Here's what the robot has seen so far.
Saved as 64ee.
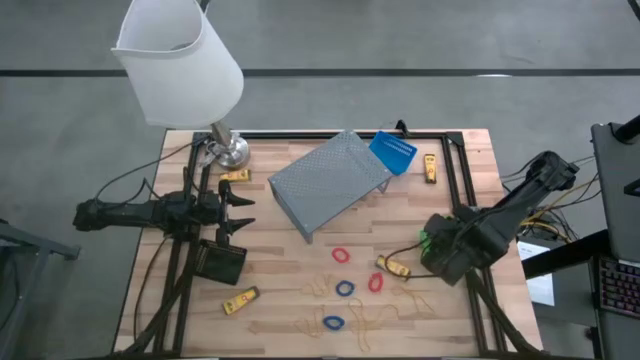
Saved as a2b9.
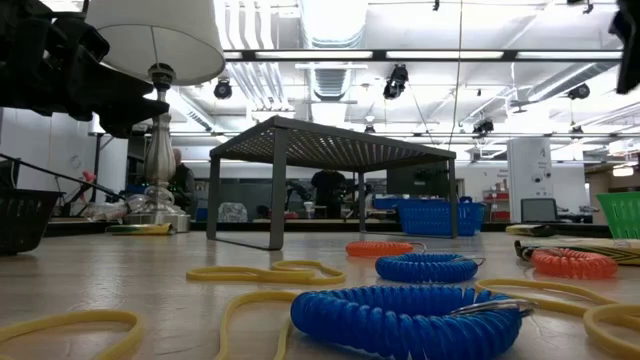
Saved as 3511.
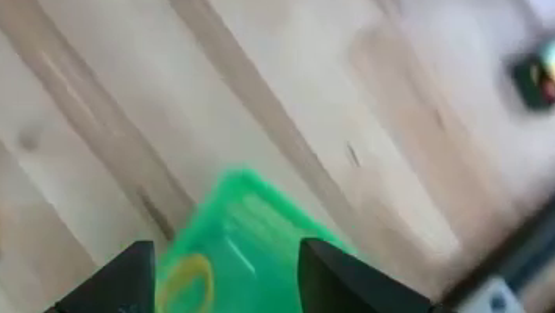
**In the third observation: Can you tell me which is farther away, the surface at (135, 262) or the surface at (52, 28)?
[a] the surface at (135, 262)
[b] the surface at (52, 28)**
[b]

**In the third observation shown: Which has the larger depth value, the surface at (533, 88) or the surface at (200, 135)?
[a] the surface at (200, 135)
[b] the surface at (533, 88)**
[b]

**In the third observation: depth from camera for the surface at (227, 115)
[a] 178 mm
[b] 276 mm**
[b]

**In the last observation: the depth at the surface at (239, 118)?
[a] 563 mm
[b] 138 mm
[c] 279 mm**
[c]

